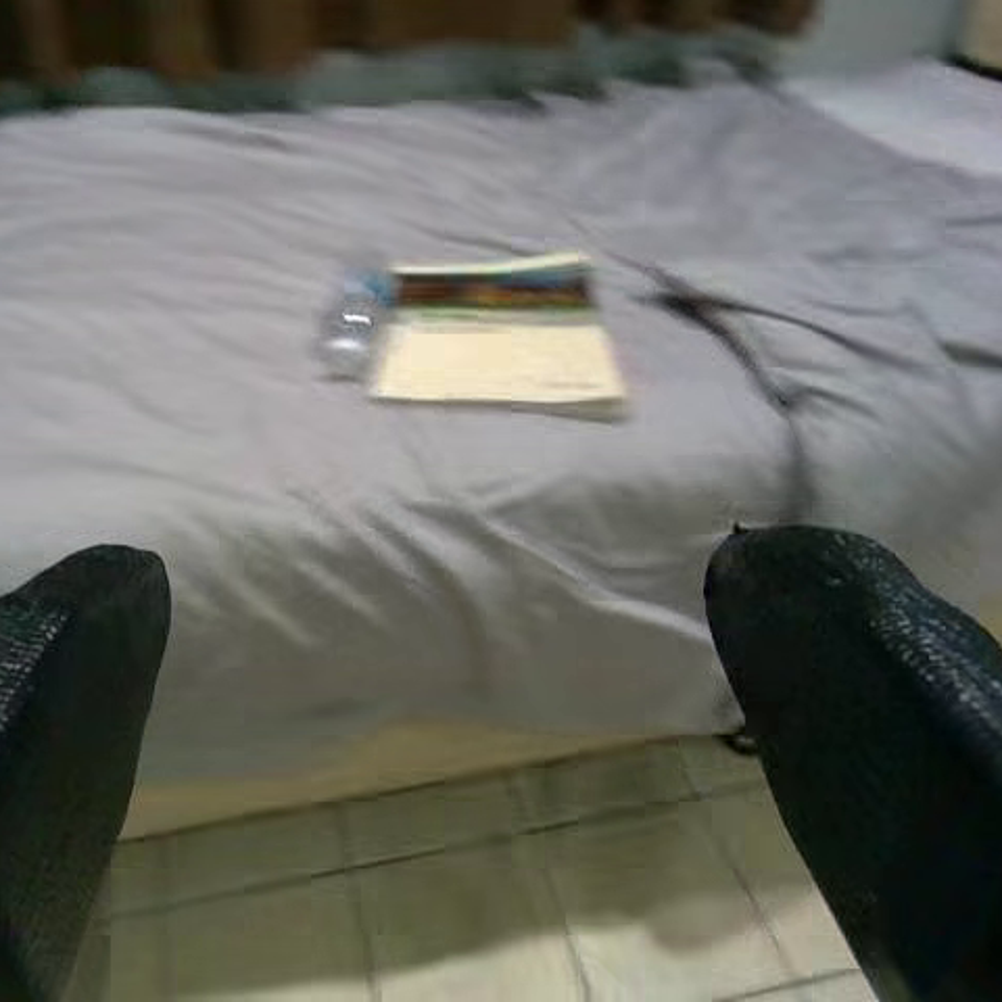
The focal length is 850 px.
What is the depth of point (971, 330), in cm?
68.2
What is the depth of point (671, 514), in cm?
63.7
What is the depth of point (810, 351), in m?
0.669
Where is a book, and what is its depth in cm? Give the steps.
Location: (495, 332)
Edges: (383, 336), (606, 336)
Size in pixels = 606 - 383 = 223 px
Physical size ≈ 19.7 cm
Depth = focal length * physical size / size in pixels = 850 * 19.7 / 223 = 75.1 cm
